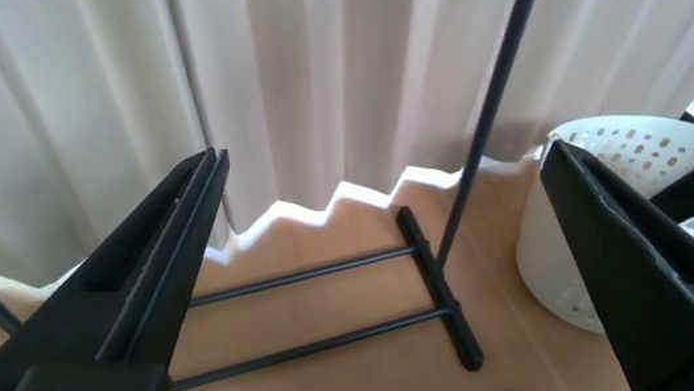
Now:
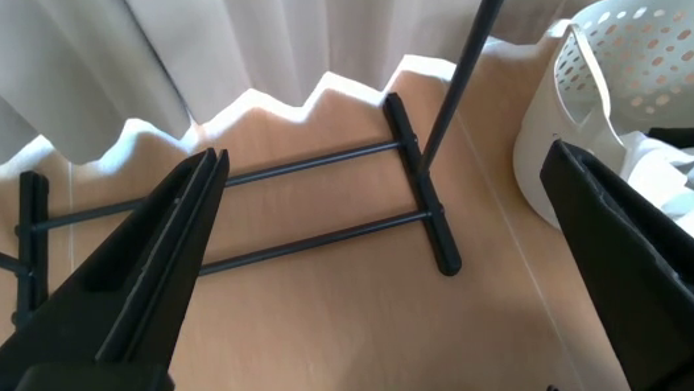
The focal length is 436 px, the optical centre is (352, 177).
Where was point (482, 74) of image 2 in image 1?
[478, 187]
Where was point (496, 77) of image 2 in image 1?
[490, 190]
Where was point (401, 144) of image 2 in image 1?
[415, 249]
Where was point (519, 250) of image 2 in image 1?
[534, 343]
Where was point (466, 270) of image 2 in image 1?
[488, 364]
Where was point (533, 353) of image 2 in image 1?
out of view
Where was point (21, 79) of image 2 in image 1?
[97, 192]
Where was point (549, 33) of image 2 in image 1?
[528, 155]
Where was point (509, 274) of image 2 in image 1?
[528, 366]
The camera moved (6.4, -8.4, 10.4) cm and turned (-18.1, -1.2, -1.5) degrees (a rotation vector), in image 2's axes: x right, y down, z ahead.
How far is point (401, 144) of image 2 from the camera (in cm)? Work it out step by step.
Match in image 1: (415, 249)
Lens distortion: small
Corrected for the turn = (415, 249) rotated by (18.1, 1.2, 1.5) degrees = (424, 112)
Shift in y = 112 - 144 = -32 px
Pixels from centre = 112 - 177 = -65 px
Depth = (focal length * move down - pixels from centre * move ahead) / shift = (436 * (-8.4) - (-65) * 10.4) / (-32) = (-3662.4 - (-676)) / (-32) = -2986.4 / (-32) = 93.3 cm
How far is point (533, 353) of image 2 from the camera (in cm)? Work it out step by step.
Match in image 1: out of view, so can't triangulate
Depth ≈ 77.8 cm
